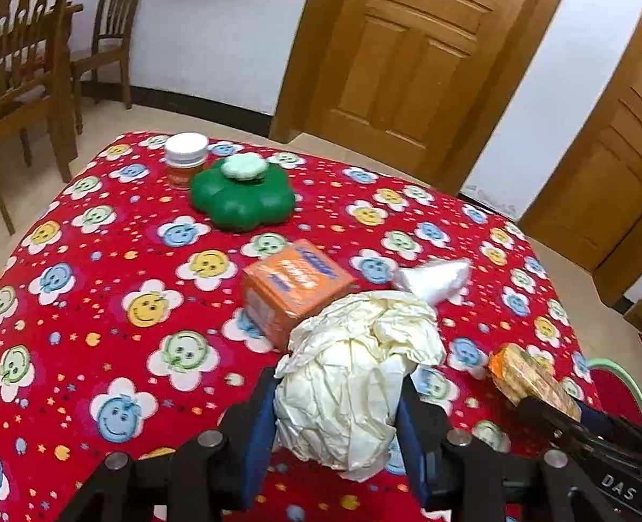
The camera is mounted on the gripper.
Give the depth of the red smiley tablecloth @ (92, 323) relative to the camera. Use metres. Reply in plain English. Along the camera's viewing axis, the red smiley tablecloth @ (92, 323) is 0.171 m out.
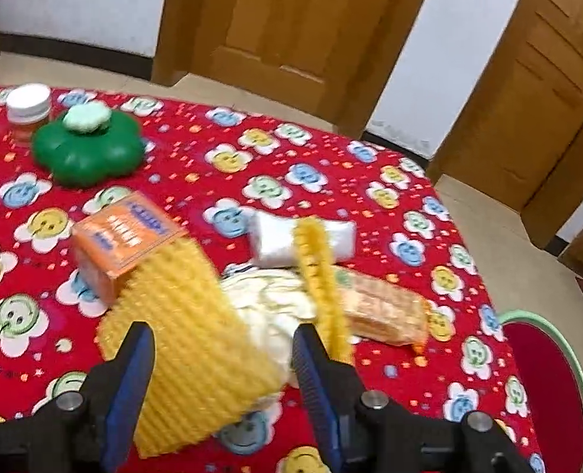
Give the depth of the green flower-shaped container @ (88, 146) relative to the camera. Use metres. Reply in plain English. Along the camera's viewing axis, the green flower-shaped container @ (88, 146) is 0.234 m out.
